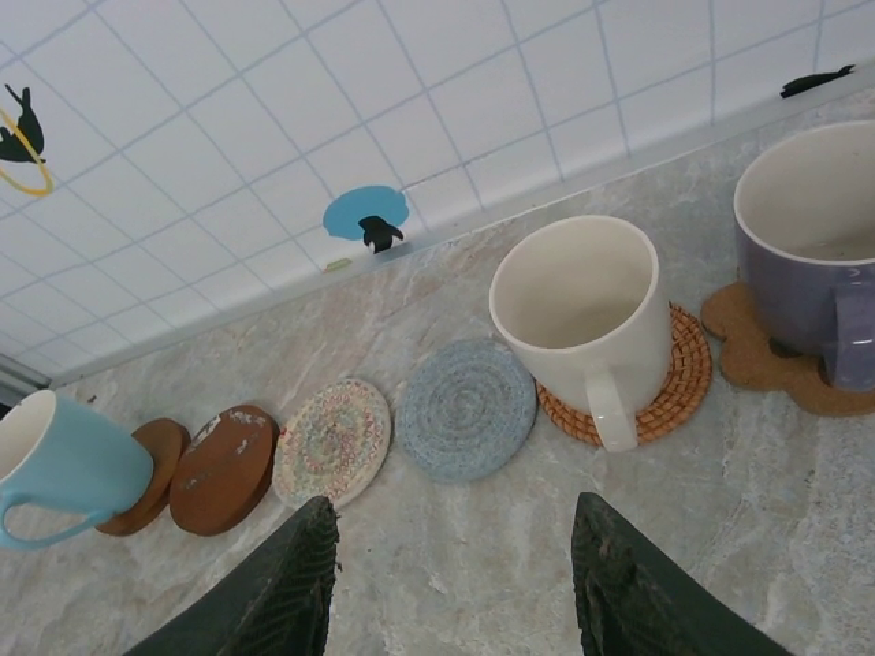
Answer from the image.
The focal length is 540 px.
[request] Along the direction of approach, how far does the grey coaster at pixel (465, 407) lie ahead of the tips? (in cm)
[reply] Still 23.6 centimetres.
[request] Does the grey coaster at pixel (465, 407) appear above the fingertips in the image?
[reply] Yes.
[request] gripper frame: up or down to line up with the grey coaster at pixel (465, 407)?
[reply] Move the gripper down.
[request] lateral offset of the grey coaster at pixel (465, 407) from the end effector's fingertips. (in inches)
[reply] About 0.4 inches right, I think.
